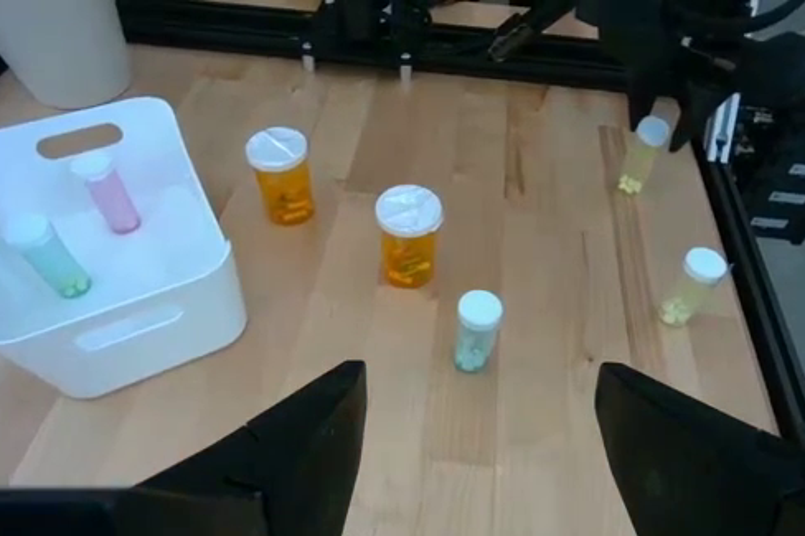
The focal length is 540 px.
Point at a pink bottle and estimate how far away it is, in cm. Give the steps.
Pixel: (91, 165)
Opposite edges: (84, 154), (134, 227)
Size in the image = √((134 - 84)² + (227 - 154)²) = 88 px
Actual size ≈ 6.2 cm
Depth = focal length · actual size / size in the image = 540 · 6.2 / 88 = 38.0 cm
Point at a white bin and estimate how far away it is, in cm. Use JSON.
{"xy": [157, 314], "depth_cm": 30.9}
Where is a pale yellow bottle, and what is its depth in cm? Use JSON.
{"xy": [703, 263], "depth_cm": 35.7}
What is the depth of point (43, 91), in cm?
50.9
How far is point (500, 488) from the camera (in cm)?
32.1
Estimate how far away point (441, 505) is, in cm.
31.3
